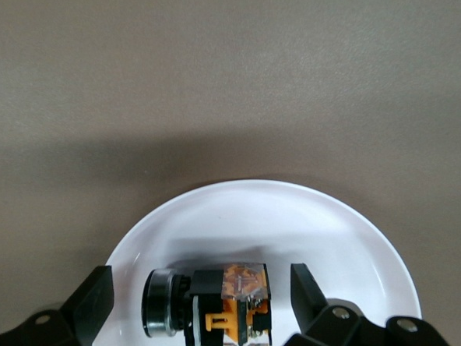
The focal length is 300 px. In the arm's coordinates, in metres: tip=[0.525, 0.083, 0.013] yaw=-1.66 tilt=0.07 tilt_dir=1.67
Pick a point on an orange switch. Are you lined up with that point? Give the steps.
Orange switch: at (208, 305)
Going straight down, the gripper lands at: (204, 256)
Error right in the image ≈ 0.005 m
Error up in the image ≈ -0.012 m
Image right, in the arm's axes = (cos(yaw), sin(yaw)) = (cos(-1.66), sin(-1.66)) = (-0.089, -0.996)
Image up, in the arm's axes = (-sin(yaw), cos(yaw)) = (0.996, -0.089)
Move = error right × image right + error up × image up = 0.005 × (-0.089, -0.996) + (-0.012) × (0.996, -0.089) = (-0.012, -0.004) m
Target = tip + move = (0.525, 0.083) + (-0.012, -0.004) = (0.513, 0.079) m
Length of the move = √((-0.012)² + (-0.004)²) = 0.013 m
Lined up (within 0.02 m)? 0.013 < 0.02, so yes
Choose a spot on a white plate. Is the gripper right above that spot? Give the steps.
White plate: at (282, 206)
Going straight down, the gripper lands at: (204, 256)
Error right in the image ≈ 0.045 m
Error up in the image ≈ 0.032 m
Image right, in the arm's axes = (cos(yaw), sin(yaw)) = (cos(-1.66), sin(-1.66)) = (-0.089, -0.996)
Image up, in the arm's axes = (-sin(yaw), cos(yaw)) = (0.996, -0.089)
Move = error right × image right + error up × image up = 0.045 × (-0.089, -0.996) + 0.032 × (0.996, -0.089) = (0.028, -0.048) m
Target = tip + move = (0.525, 0.083) + (0.028, -0.048) = (0.553, 0.035) m
Length of the move = √(0.028² + (-0.048)²) = 0.056 m
Lined up (within 0.02 m)? 0.056 ≥ 0.02, so no
